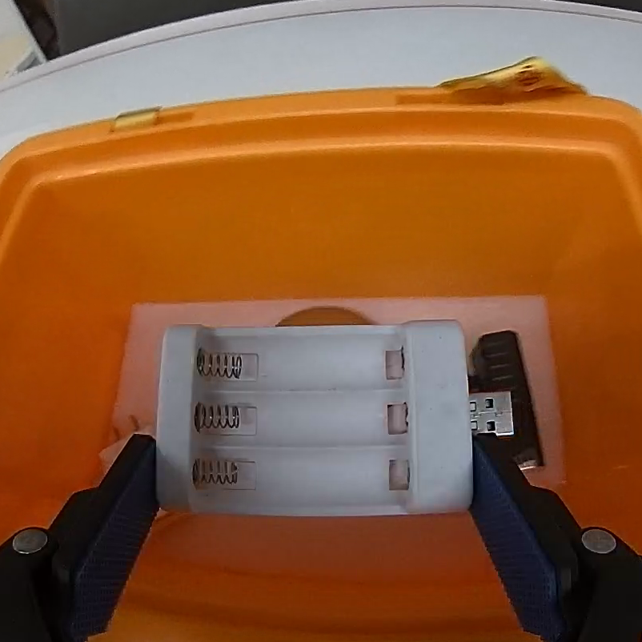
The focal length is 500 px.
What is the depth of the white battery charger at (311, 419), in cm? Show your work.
Physical size ≈ 7.4 cm
Endpoints: (156, 423), (470, 416)
Apparent size = √((470 − 156)² + (423 − 416)²) = 314 px
Distance from the camera = focal length × physical size ÷ apparent size = 500 × 7.4 ÷ 314 = 11.8 cm
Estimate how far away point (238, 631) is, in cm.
9.8
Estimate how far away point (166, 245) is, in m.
0.245
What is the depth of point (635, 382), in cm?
15.4
